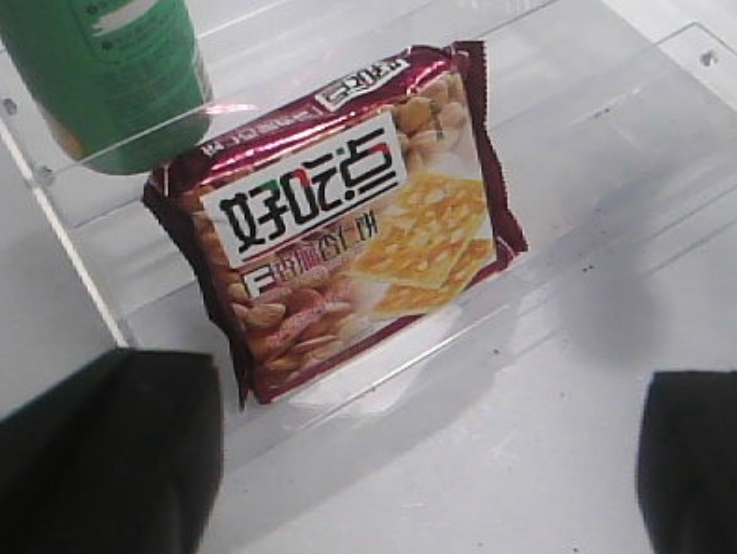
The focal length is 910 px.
### Between the spot at pixel column 250, row 534 and the spot at pixel column 262, row 77, which is nearer the lens?
The spot at pixel column 250, row 534 is nearer the lens.

### What's the distance to the spot at pixel column 377, row 64 from the camera position? A rough figure will do.
Somewhere near 37 cm.

### depth of the spot at pixel column 484, row 351
A rough figure will do.
Maybe 44 cm.

### the depth at the spot at pixel column 402, row 390? A rough figure will do.
It's 43 cm away.

### Estimate the depth separation of the spot at pixel column 667, row 329 relative to the spot at pixel column 680, row 525. A rough figure will do.
Depth difference is 34 cm.

### Estimate the real-world distance between the spot at pixel column 262, row 77 and the spot at pixel column 667, row 329. A rough figure will do.
Roughly 28 cm.

